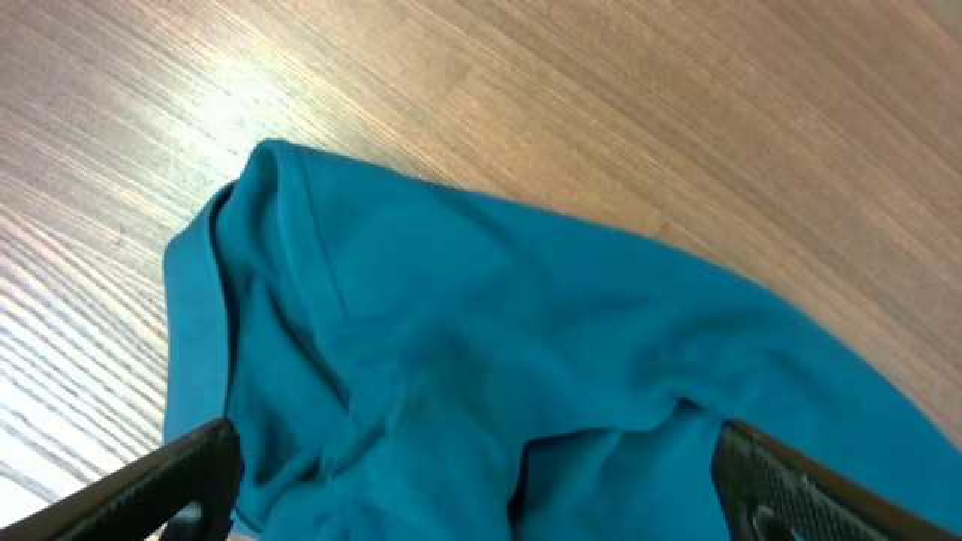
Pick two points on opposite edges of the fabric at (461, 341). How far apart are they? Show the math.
True size ≈ 41.9 cm
Opposite edges: (172, 341), (834, 341)
Size in pixels = 834 - 172 = 662 px
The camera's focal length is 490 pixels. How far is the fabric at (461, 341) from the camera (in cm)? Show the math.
Depth = focal length * true size / size in pixels = 490 * 41.9 / 662 = 31.0 cm
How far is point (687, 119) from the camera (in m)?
0.341
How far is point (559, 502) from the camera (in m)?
0.295
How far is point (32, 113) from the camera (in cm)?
25.9
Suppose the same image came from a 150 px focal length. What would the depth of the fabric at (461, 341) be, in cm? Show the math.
Depth = focal length * true size / size in pixels = 150 * 41.9 / 662 = 9.5 cm
